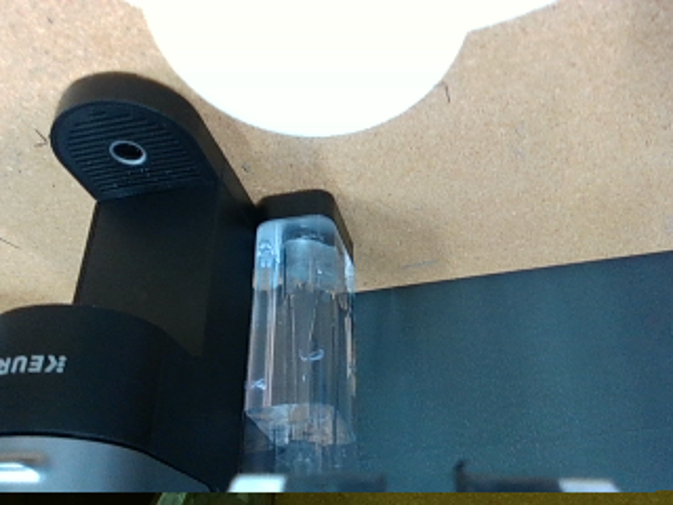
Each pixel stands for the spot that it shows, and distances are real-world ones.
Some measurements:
Going straight from the spot at pixel 57,447 to the spot at pixel 188,274 covers 18.9 centimetres.
The actual distance between the spot at pixel 118,26 and the spot at pixel 516,407 is close to 51.4 centimetres.
The camera is separated from the spot at pixel 287,295 by 57.7 centimetres.
From the lens, the spot at pixel 558,274 is about 73.6 centimetres away.
The spot at pixel 133,432 sits 37.3 centimetres from the camera.
In this image, the depth of the spot at pixel 516,407 is roughly 67.4 centimetres.
Along the camera's viewing axis, the spot at pixel 188,274 is 51.1 centimetres out.
The range from the camera to the spot at pixel 118,26 is 45.5 centimetres.
